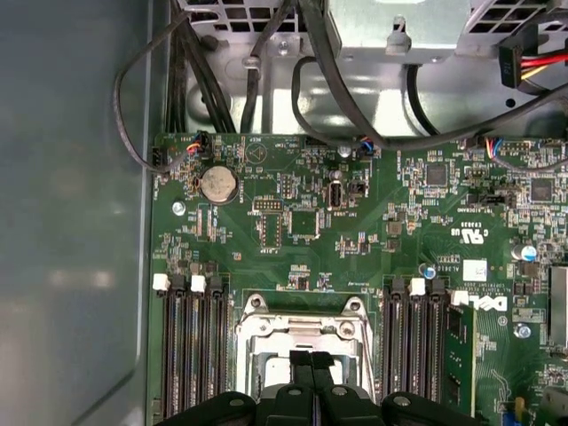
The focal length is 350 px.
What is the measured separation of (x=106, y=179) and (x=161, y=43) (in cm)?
9.9

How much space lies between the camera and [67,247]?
13.5cm

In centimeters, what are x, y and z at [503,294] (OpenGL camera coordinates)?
(12.3, -4.3, -19.4)

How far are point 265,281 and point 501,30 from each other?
0.198 m

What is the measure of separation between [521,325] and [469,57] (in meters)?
0.160

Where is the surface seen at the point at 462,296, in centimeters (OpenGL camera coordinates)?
(9.0, -4.0, -17.5)

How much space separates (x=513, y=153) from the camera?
195mm

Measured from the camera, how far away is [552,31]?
0.200m

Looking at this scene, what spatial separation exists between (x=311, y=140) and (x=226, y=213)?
0.209 feet

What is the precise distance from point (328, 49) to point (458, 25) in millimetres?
44

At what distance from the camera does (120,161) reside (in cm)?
17.3

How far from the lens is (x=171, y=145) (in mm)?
205

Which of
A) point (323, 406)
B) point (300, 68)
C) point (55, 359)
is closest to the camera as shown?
point (323, 406)

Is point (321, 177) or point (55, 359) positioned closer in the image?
point (55, 359)

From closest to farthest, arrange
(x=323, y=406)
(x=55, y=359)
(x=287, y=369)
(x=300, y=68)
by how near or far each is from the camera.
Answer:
1. (x=323, y=406)
2. (x=55, y=359)
3. (x=287, y=369)
4. (x=300, y=68)

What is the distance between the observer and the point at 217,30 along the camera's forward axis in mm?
208

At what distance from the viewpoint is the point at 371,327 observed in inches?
7.74

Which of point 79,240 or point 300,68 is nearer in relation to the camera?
point 79,240

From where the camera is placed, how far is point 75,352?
0.141 metres

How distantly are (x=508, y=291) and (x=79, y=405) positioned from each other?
21.9 centimetres

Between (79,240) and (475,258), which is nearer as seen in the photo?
(79,240)

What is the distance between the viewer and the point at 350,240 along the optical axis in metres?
0.199

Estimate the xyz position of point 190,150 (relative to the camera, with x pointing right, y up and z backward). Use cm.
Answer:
(-4.9, 3.5, -18.2)
